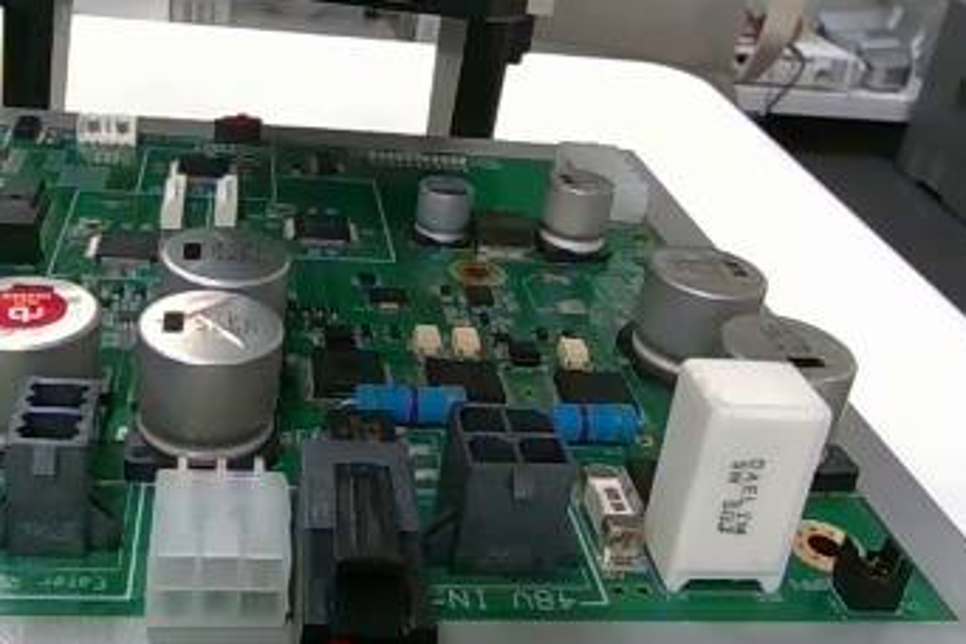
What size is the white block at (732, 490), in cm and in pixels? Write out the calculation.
Physical size ≈ 2.4 cm
Endpoints: (711, 577), (764, 366)
Size in pixels = sqrt((764 - 711)^2 + (577 - 366)^2) = 218 px
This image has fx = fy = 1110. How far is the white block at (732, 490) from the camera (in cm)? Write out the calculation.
Distance = focal length * physical size / size in pixels = 1110 * 2.4 / 218 = 12.2 cm
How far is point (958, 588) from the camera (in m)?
0.13
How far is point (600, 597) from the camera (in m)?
0.12
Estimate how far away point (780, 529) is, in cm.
12.3
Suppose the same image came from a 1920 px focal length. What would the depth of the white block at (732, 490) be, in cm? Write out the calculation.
Distance = focal length * physical size / size in pixels = 1920 * 2.4 / 218 = 21.1 cm
